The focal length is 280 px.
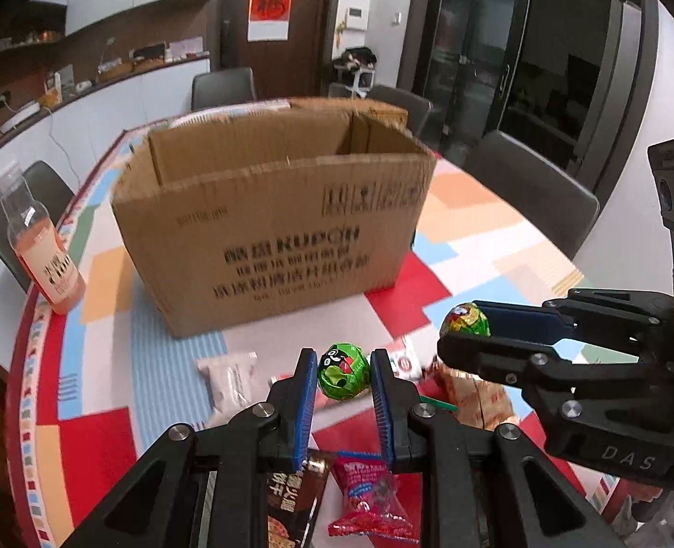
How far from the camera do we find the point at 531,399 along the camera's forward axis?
74 millimetres

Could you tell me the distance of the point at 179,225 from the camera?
0.153 m

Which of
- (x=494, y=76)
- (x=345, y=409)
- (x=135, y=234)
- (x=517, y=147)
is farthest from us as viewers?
(x=494, y=76)

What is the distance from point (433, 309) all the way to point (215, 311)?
0.213 metres

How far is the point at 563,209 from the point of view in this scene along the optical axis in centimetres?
47.1

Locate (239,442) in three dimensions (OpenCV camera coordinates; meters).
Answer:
(-0.027, 0.045, 0.064)

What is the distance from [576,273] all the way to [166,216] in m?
0.570

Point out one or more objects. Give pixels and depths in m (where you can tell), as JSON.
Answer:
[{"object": "pink drink bottle", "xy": [41, 245]}, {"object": "green-wrapped lollipop", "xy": [343, 369], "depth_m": 0.117}, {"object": "open cardboard box", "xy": [273, 230], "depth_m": 0.186}, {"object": "white packet", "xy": [229, 379], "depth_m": 0.186}, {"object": "brown cracker packet", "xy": [294, 506], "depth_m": 0.136}, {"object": "red packet", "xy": [370, 498], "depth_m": 0.131}]

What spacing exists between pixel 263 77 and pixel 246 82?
77.5 centimetres

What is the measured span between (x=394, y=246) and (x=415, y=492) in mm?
207

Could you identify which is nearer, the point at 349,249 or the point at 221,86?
the point at 349,249

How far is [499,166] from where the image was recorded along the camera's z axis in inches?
23.33

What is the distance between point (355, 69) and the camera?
1.731 meters

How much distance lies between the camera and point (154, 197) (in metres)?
0.133

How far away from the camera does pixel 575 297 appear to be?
0.121 metres

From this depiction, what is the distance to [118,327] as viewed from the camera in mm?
229

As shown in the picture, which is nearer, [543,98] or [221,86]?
[221,86]

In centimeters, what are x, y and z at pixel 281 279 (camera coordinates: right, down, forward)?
(-4.4, 0.4, 22.5)
